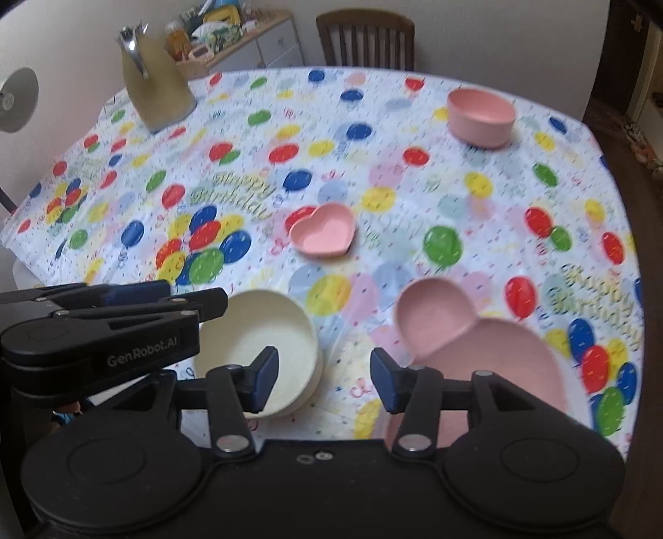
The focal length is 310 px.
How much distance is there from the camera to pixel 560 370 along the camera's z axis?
0.663 ft

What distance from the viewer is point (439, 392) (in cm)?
7.8

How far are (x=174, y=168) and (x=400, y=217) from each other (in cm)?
39.4

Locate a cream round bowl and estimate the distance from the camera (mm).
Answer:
(264, 336), 255 mm

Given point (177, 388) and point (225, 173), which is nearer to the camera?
point (177, 388)

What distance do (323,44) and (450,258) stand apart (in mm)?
1212

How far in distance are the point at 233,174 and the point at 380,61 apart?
0.976 meters

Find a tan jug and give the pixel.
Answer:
(154,83)

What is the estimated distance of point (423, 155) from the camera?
38.5 cm

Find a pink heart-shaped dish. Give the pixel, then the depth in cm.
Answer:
(323, 230), 34.8 cm

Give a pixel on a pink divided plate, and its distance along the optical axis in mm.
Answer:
(472, 351), 226 mm

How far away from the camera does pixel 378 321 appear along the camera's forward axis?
28.6 cm

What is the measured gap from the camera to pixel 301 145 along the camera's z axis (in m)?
0.435

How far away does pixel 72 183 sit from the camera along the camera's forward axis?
53.3 centimetres

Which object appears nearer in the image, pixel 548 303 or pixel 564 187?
pixel 548 303

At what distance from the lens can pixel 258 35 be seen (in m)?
0.825

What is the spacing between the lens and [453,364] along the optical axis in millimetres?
225

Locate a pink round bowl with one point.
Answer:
[481, 116]

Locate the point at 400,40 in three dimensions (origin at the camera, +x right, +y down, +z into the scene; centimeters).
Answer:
(27.2, -87.5, 83.7)

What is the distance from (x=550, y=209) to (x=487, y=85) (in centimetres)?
99.5

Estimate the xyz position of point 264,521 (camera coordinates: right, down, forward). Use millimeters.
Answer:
(-9, 37, 37)

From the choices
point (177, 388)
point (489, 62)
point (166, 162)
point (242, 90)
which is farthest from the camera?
point (489, 62)
